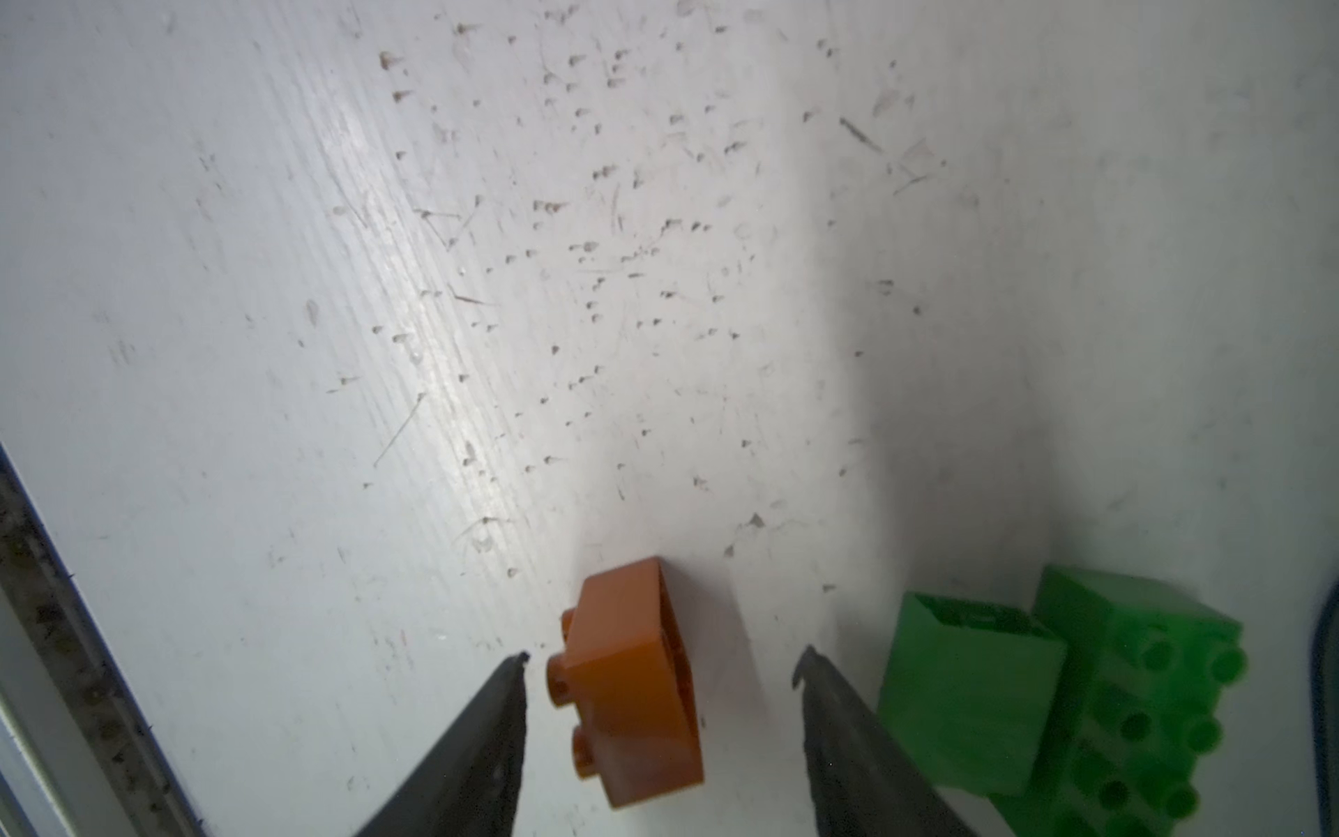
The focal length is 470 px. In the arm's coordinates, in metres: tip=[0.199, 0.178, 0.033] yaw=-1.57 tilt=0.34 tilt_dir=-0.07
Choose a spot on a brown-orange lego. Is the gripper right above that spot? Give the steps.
Brown-orange lego: at (629, 695)
Spot straight below the gripper: (662, 679)
Offset right in the picture ≈ -0.006 m
Offset up in the picture ≈ 0.000 m
Picture right, in the arm's axes = (cos(yaw), sin(yaw)) = (cos(-1.57), sin(-1.57)) = (0.001, -1.000)
Picture up, in the arm's axes = (-sin(yaw), cos(yaw)) = (1.000, 0.001)
Move = offset right × picture right + offset up × picture up = -0.006 × (0.001, -1.000) + 0.000 × (1.000, 0.001) = (0.000, 0.006) m
Target = tip + move = (0.199, 0.178) + (0.000, 0.006) = (0.199, 0.184) m
Distance to move = √(0.000² + 0.006²) = 0.006 m
Lined up (within 0.02 m)? 0.006 < 0.02, so yes
